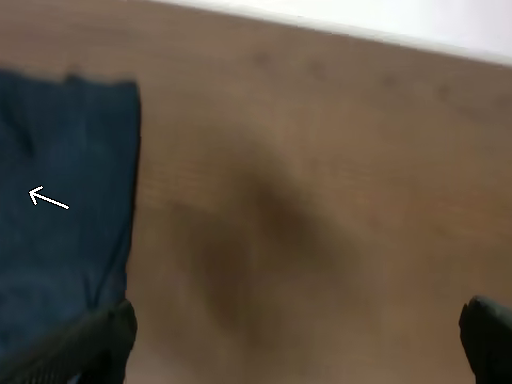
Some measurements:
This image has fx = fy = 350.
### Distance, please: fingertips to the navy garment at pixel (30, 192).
36.2 cm

